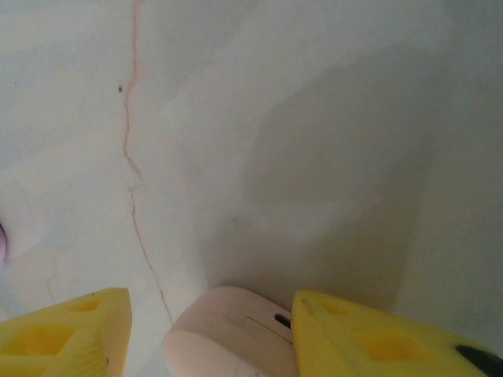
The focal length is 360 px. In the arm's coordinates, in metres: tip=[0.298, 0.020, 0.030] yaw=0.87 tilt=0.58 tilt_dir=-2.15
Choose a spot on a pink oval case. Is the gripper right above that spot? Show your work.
Pink oval case: at (236, 342)
Going straight down, the gripper lands at: (216, 299)
Offset right in the image: about 0.010 m
Offset up in the image: about -0.004 m
Image right, in the arm's axes = (cos(yaw), sin(yaw)) = (cos(0.87), sin(0.87)) = (0.645, 0.764)
Image up, in the arm's axes = (-sin(yaw), cos(yaw)) = (-0.764, 0.645)
Move = offset right * image right + offset up * image up = 0.010 * (0.645, 0.764) + (-0.004) * (-0.764, 0.645) = (0.010, 0.005) m
New position = tip + move = (0.298, 0.020) + (0.010, 0.005) = (0.308, 0.025) m
Distance to move = sqrt(0.010^2 + 0.005^2) = 0.011 m
Lined up (within 0.02 m)? 0.011 < 0.02, so yes
